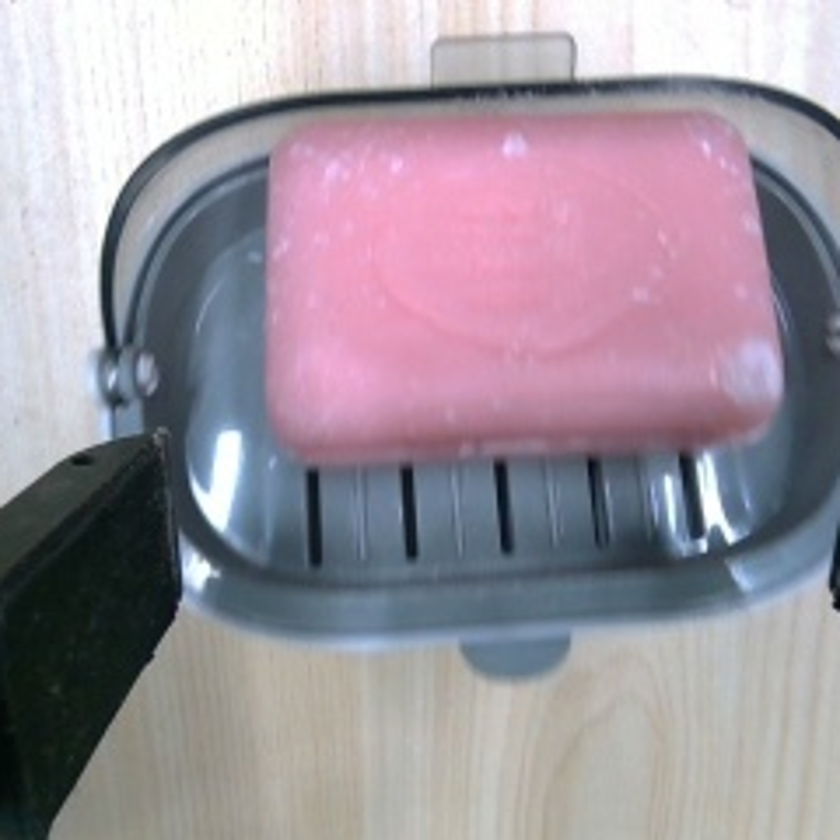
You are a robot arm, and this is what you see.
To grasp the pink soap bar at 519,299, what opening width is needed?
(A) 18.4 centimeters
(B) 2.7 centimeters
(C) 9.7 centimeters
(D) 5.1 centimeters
D

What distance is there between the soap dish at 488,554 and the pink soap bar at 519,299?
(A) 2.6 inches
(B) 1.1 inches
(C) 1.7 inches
C

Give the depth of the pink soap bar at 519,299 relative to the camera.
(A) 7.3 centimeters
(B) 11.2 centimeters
B

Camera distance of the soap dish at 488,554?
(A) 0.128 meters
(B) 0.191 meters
A

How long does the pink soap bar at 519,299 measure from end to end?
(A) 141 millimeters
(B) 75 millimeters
B

